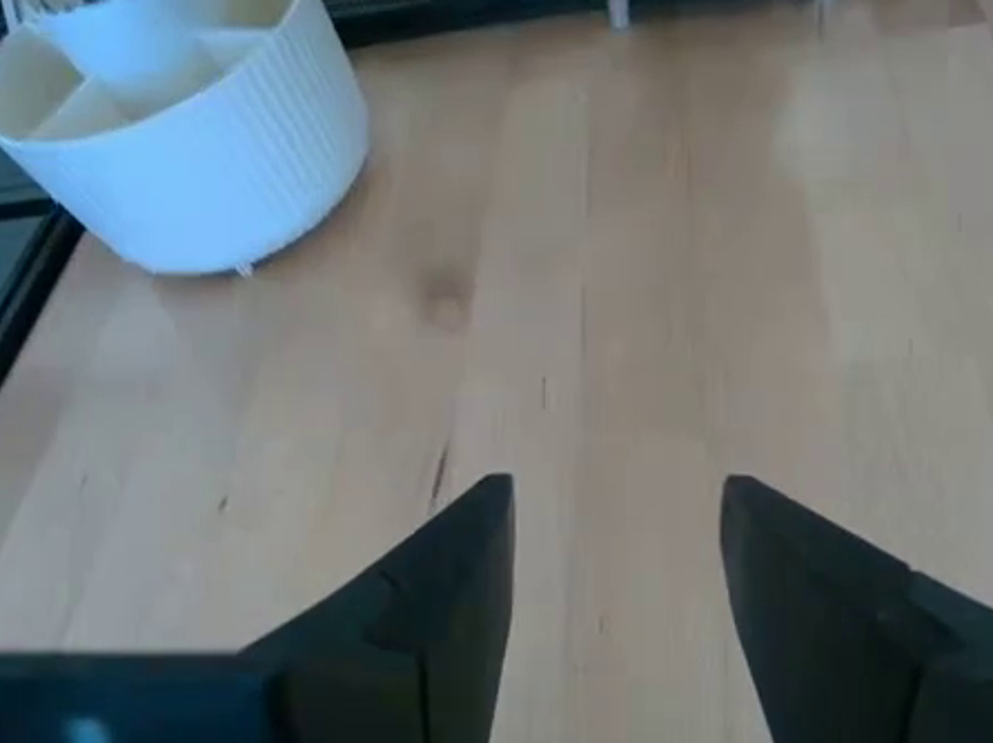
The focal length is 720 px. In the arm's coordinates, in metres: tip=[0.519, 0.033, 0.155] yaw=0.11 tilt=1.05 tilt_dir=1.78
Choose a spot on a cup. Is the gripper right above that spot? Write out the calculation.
Cup: at (179, 112)
Going straight down, the gripper lands at: (673, 740)
Error right in the picture ≈ -0.156 m
Error up in the picture ≈ 0.195 m
Picture right, in the arm's axes = (cos(yaw), sin(yaw)) = (cos(0.11), sin(0.11)) = (0.994, 0.110)
Picture up, in the arm's axes = (-sin(yaw), cos(yaw)) = (-0.110, 0.994)
Move = error right * picture right + error up * picture up = -0.156 * (0.994, 0.110) + 0.195 * (-0.110, 0.994) = (-0.177, 0.177) m
Goal = tip + move = (0.519, 0.033) + (-0.177, 0.177) = (0.342, 0.210) m
Distance to move = sqrt((-0.177)^2 + 0.177^2) = 0.250 m
Lined up (within 0.02 m)? 0.250 >= 0.02, so no
